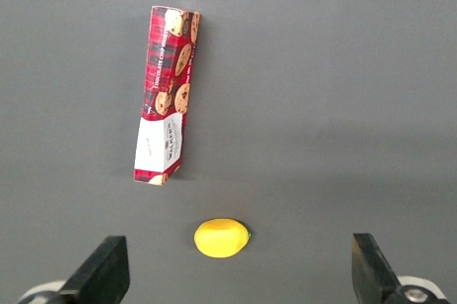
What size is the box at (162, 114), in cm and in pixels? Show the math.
Physical size ≈ 22.6 cm
Opposite edges: (153, 183), (176, 9)
Size in the image = √((176 - 153)² + (183 - 9)²) = 176 px
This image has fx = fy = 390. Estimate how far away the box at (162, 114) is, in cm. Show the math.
Distance from the camera = focal length · physical size / size in the image = 390 · 22.6 / 176 = 50.1 cm
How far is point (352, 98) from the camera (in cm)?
56.7
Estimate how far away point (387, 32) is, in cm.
54.8
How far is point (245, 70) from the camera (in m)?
0.557
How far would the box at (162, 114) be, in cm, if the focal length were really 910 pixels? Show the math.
Distance from the camera = focal length · physical size / size in the image = 910 · 22.6 / 176 = 116.9 cm
